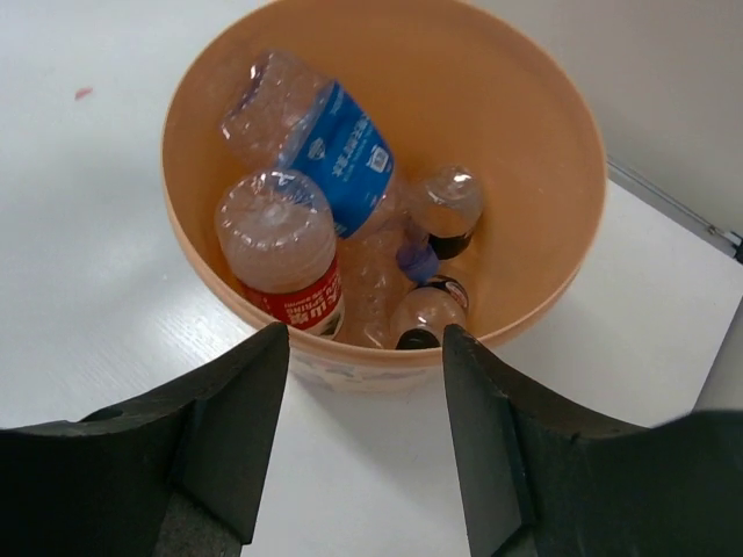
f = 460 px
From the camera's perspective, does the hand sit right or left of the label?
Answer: right
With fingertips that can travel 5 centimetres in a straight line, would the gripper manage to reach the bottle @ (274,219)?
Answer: no
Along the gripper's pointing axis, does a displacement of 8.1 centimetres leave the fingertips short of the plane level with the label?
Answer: yes
